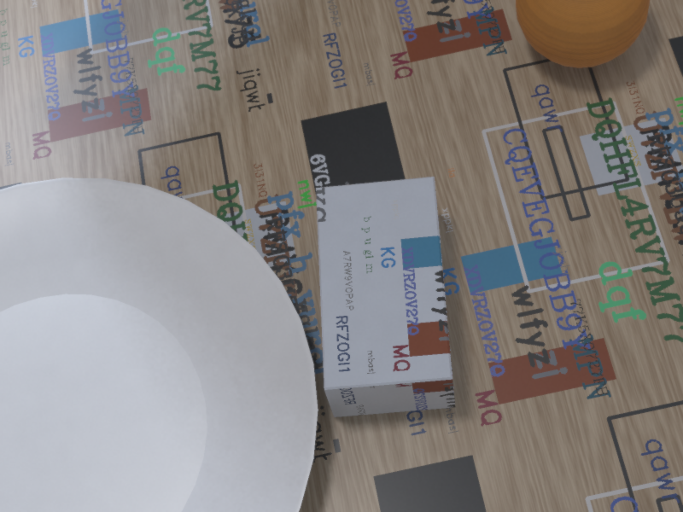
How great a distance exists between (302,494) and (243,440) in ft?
0.147

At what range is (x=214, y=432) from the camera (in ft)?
1.931

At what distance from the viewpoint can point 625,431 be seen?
1.877 ft

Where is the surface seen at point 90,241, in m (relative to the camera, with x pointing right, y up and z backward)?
(-0.125, 0.007, -0.633)

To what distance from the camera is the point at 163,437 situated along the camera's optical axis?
0.592 meters

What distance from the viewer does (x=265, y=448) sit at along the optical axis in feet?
1.876

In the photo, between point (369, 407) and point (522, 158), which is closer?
point (369, 407)

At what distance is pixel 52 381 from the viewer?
0.611m

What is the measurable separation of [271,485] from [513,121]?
0.741 ft

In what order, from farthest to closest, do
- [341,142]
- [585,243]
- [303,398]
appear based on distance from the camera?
[341,142] → [585,243] → [303,398]

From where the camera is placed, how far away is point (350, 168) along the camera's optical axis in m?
0.649

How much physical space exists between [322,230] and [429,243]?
51 mm

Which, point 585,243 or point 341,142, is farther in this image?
point 341,142

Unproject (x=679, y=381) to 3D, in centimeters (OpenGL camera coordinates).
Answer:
(15.4, -5.7, -57.9)

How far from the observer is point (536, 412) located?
1.905 ft

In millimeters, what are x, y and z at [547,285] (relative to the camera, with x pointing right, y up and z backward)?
(98, -14, -608)

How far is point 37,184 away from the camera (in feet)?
2.089

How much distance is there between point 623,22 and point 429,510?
25.2cm

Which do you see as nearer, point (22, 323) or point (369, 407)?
point (369, 407)

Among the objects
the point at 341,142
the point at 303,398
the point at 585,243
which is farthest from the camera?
the point at 341,142

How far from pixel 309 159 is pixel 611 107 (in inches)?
6.15

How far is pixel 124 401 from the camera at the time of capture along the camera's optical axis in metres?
0.602

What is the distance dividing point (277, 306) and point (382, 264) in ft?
0.178
